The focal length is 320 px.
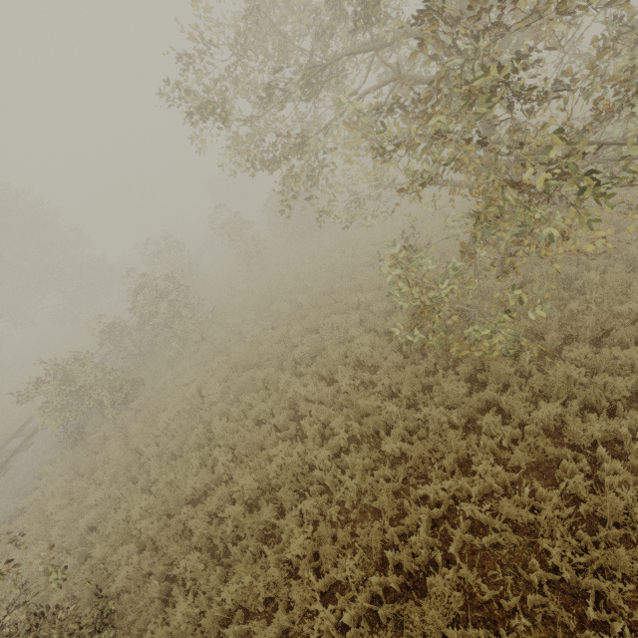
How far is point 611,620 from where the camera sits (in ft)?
12.8

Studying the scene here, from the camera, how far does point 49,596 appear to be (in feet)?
24.8

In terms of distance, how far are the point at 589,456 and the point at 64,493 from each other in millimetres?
13737

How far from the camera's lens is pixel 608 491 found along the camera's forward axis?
4379mm

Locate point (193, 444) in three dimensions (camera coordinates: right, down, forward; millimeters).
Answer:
(-3655, 3655, 9320)

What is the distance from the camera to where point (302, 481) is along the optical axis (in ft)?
21.6

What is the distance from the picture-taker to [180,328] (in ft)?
46.3

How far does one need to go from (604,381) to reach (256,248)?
1841cm

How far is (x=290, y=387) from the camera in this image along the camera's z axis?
31.7ft

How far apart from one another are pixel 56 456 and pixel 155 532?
735cm

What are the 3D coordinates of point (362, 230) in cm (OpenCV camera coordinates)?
(229, -465, 1683)

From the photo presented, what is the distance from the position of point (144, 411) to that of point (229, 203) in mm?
33792

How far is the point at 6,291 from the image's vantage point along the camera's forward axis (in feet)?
76.8

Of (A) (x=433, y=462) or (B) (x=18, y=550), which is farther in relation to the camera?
(B) (x=18, y=550)

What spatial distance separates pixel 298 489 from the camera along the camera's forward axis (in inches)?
271

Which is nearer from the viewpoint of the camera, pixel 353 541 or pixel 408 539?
pixel 408 539

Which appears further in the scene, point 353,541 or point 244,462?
point 244,462

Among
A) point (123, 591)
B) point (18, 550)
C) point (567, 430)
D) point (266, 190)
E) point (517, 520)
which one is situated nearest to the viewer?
point (517, 520)

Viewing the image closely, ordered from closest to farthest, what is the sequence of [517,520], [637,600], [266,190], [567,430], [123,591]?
[637,600] → [517,520] → [567,430] → [123,591] → [266,190]

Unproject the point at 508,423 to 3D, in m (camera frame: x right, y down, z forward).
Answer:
(3.76, 2.06, 6.32)

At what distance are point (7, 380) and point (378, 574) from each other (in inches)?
1211

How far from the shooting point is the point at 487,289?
9352mm

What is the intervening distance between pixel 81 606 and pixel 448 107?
11.5 meters
